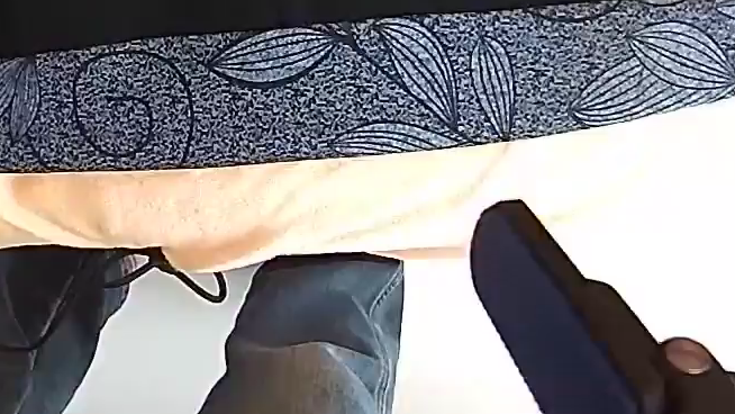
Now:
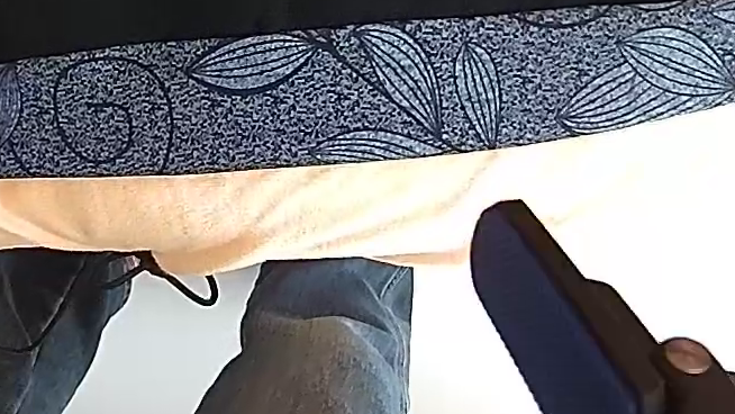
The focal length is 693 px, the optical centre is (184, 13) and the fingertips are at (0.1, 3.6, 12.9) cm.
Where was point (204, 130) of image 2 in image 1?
[225, 123]
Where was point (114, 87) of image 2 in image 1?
[134, 80]
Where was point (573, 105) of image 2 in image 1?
[585, 97]
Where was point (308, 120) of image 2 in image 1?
[328, 113]
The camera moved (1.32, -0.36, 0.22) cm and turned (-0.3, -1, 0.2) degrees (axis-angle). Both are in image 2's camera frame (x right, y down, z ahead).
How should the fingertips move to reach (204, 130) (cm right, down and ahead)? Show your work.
Match in image 1: (225, 123)
Lens distortion: small
Without the rotation = (225, 123) rotated by (0.3, 1, -0.2) degrees = (237, 119)
Disparity in x = 237 - 204 = 33 px
Pixels from centre = 237 - 184 = 53 px
Depth = (focal length * move right - pixels from centre * move ahead) / disparity = (693 * 1.32 - 53 * 0.22) / 33 = (914.76 - 11.66) / 33 = 903.1 / 33 = 27.4 cm
Right of the camera = (x - centre x) * depth / focal length = (204 - 184) * 27.4 / 693 = 0.8 cm
Down from the camera = (y - centre y) * depth / focal length = (130 - 13) * 27.4 / 693 = 4.6 cm
Offset = (right, down, depth) - fingertips = (0.8, 4.6, 27.4) - (0.1, 3.6, 12.9) = (0.7, 1.0, 14.5) cm
Between the fingers? no
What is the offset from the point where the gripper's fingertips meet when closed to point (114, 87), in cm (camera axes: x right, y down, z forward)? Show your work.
Match in image 1: (134, 80)
Lens distortion: small
Without the rotation = (134, 80) rotated by (0.3, 1, -0.2) degrees = (146, 76)
Disparity in x = 146 - 114 = 32 px
Pixels from centre = 146 - 184 = -38 px
Depth = (focal length * move right - pixels from centre * move ahead) / disparity = (693 * 1.32 - (-38) * 0.22) / 32 = (914.76 - (-8.36)) / 32 = 923.12 / 32 = 28.8 cm
Right of the camera = (x - centre x) * depth / focal length = (114 - 184) * 28.8 / 693 = -2.9 cm
Down from the camera = (y - centre y) * depth / focal length = (87 - 13) * 28.8 / 693 = 3.1 cm
Offset = (right, down, depth) - fingertips = (-2.9, 3.1, 28.8) - (0.1, 3.6, 12.9) = (-3.0, -0.5, 15.9) cm
Between the fingers? no
